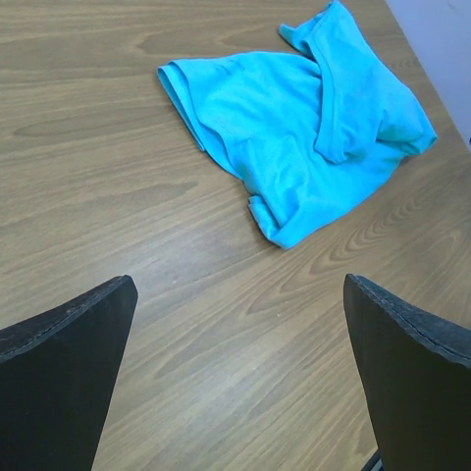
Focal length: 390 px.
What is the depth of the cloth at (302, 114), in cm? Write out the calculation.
True size ~ 21.8 cm
Edge pixels: (256, 52), (364, 199)
Size in the image = sqrt((364 - 256)**2 + (199 - 52)**2) = 182 px
Depth = focal length * true size / size in the image = 390 * 21.8 / 182 = 46.7 cm
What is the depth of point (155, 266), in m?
0.318
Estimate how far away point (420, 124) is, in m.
0.519
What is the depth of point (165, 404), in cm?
28.8
